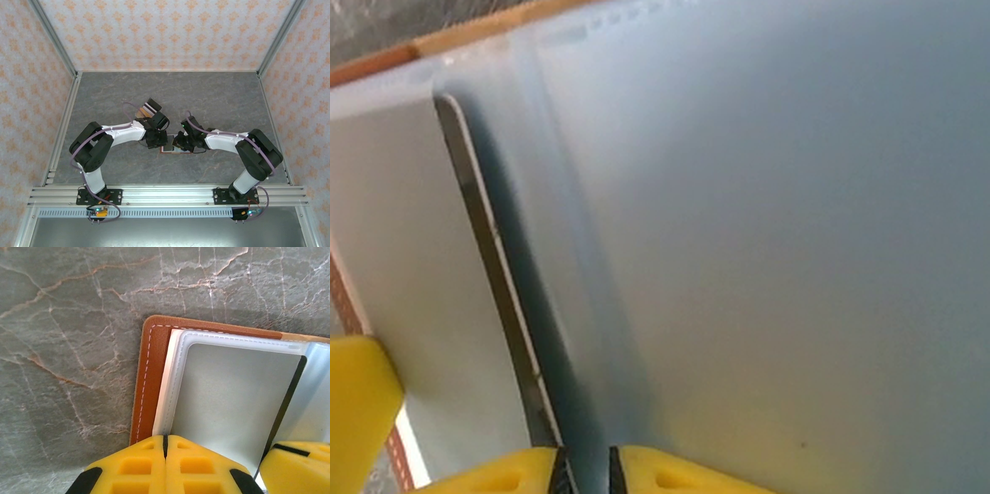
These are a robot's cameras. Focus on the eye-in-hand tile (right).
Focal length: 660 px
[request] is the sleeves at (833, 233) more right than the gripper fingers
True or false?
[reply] true
